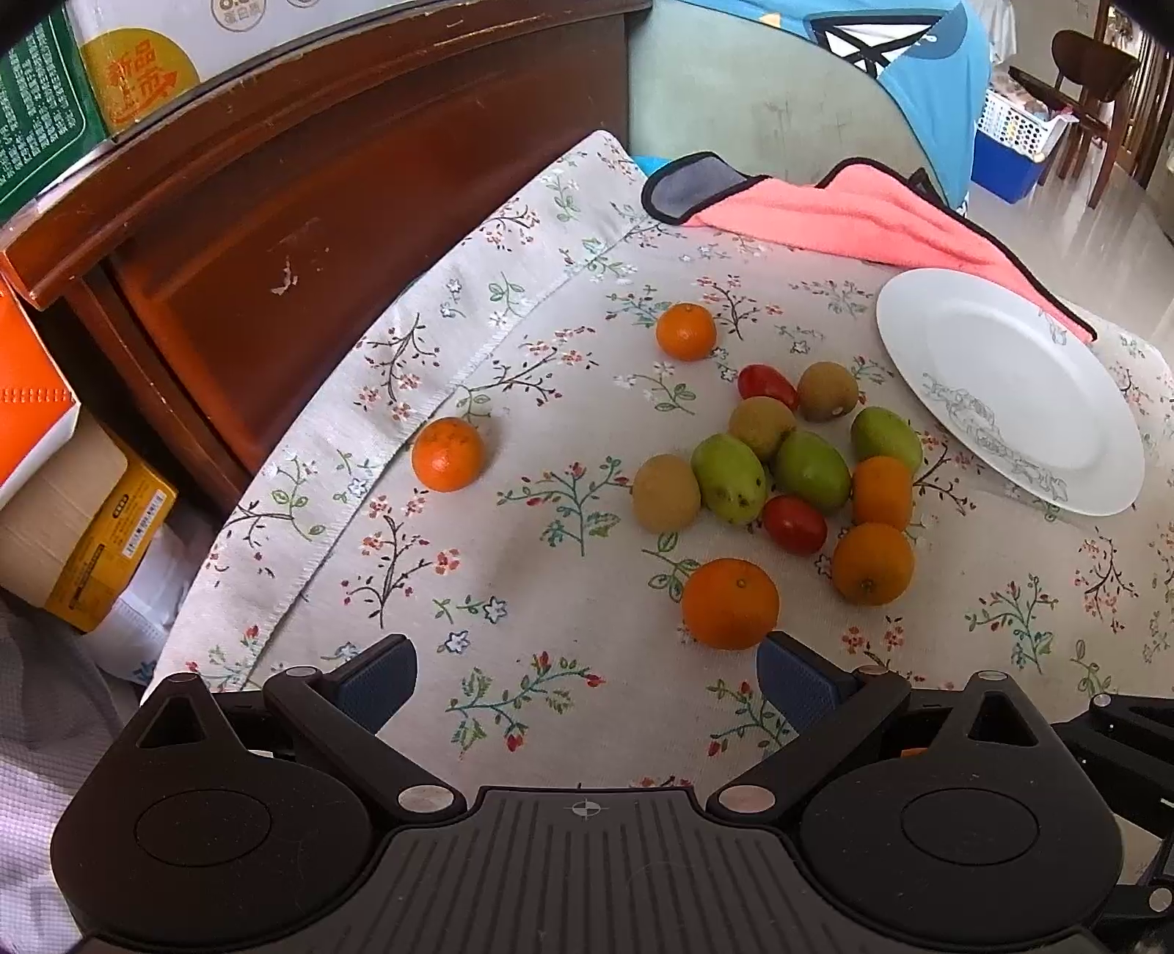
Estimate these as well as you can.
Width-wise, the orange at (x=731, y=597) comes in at 1.3 inches.
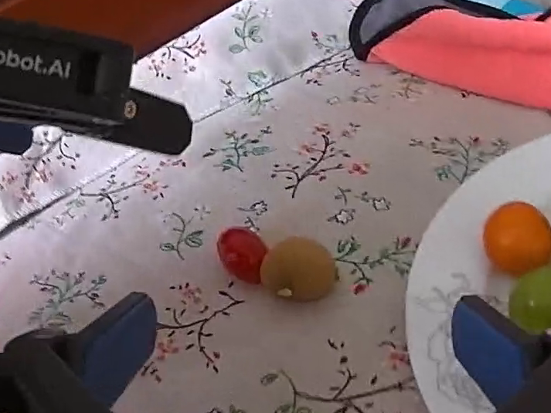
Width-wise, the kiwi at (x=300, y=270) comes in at 1.2 inches.
